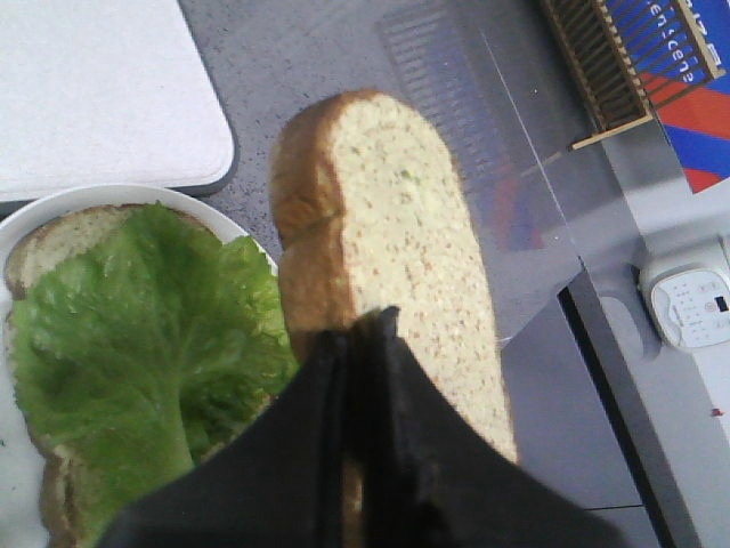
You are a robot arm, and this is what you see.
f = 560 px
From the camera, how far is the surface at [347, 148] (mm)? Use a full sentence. From the viewpoint of this photo, the surface at [347, 148] is 131 mm away.
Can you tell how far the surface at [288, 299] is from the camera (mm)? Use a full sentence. In this image, the depth of the surface at [288, 299] is roughly 130 mm.
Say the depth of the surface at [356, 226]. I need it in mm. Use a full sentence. Measured from the camera, the surface at [356, 226] is 127 mm away.
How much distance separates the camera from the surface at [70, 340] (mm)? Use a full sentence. Looking through the camera, the surface at [70, 340] is about 214 mm away.
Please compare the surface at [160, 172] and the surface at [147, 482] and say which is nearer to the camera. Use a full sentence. When the surface at [160, 172] and the surface at [147, 482] are compared by distance to the camera, the closer is the surface at [147, 482].
